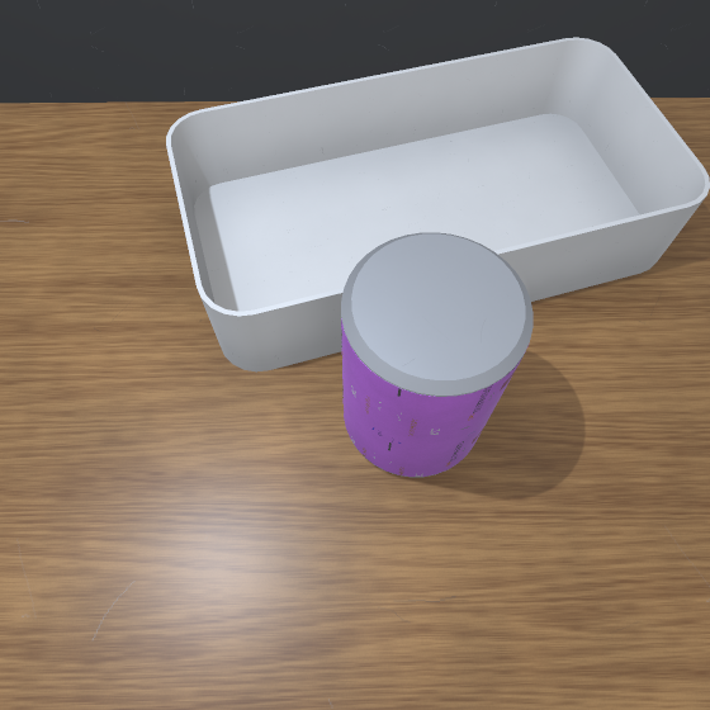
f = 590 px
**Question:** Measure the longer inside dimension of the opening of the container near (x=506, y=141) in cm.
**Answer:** 27.7

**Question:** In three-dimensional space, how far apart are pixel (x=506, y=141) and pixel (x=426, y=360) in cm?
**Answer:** 26.5

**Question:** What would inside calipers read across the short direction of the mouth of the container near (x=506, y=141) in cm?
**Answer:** 14.1

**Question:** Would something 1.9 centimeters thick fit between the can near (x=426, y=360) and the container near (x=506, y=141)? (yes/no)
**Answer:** no

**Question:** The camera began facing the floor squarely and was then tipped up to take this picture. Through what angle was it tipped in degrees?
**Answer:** 28

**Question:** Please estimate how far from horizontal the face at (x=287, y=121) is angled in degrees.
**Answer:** 90

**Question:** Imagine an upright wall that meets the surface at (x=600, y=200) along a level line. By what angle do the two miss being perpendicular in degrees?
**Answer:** 0

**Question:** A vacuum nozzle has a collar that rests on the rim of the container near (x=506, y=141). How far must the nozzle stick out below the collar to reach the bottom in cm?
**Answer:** 5.7

